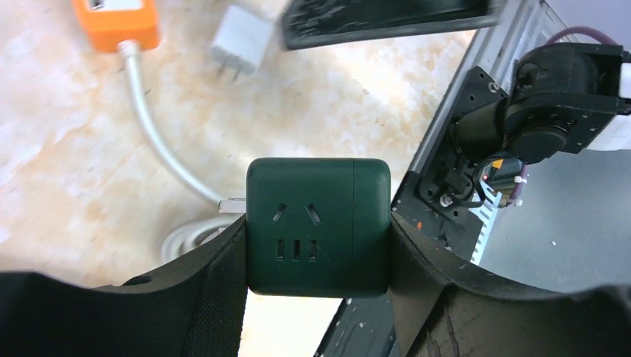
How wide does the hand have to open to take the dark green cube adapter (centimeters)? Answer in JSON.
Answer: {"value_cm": 5.5}
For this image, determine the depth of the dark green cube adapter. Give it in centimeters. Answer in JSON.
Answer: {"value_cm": 12.3}
